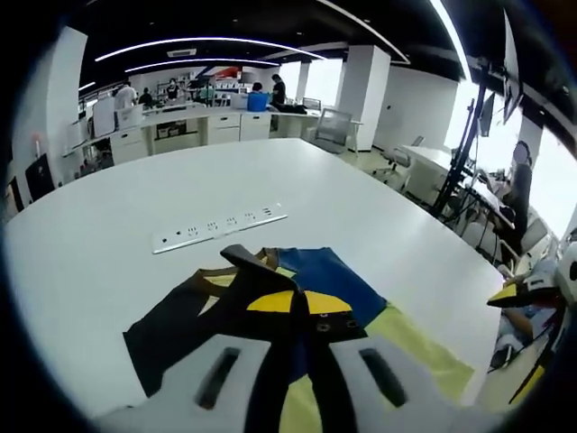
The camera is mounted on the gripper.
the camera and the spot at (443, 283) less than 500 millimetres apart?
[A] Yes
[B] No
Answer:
[A] Yes
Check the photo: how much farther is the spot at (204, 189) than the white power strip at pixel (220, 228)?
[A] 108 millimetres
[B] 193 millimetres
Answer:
[A] 108 millimetres
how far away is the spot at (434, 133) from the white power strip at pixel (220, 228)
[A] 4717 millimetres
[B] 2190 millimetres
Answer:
[A] 4717 millimetres
